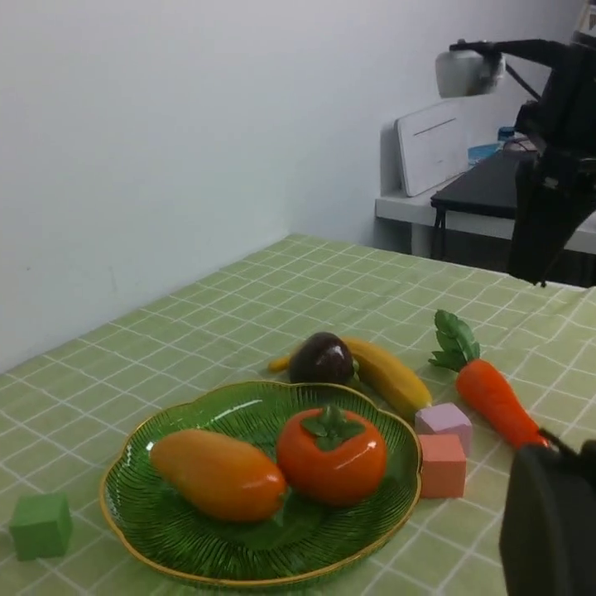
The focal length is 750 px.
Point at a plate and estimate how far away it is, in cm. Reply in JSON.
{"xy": [287, 551], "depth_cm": 51.1}
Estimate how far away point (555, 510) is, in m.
0.095
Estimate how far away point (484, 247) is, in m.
1.150
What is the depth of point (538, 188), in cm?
46.8
